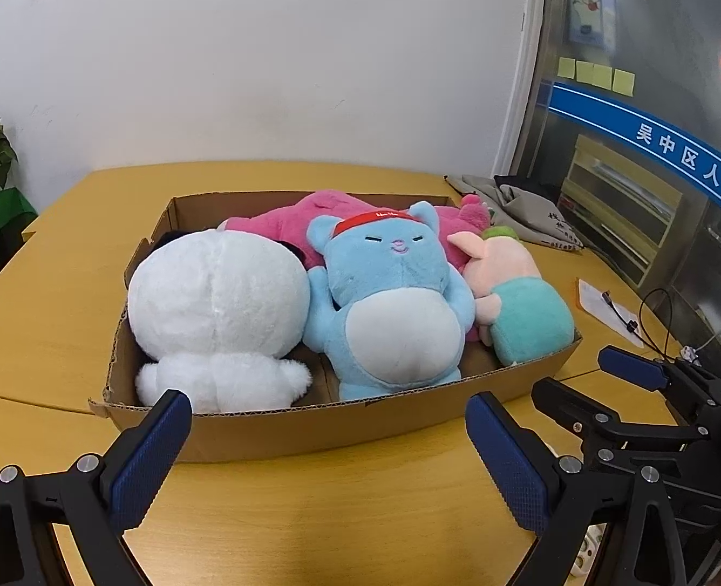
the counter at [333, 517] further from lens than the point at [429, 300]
no
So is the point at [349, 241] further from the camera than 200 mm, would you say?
yes
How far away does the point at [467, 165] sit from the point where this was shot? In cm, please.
approx. 103.1 cm
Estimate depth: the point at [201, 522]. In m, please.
approx. 0.185 m
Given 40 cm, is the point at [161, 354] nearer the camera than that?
yes
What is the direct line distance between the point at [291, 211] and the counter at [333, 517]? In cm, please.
approx. 33.5 cm
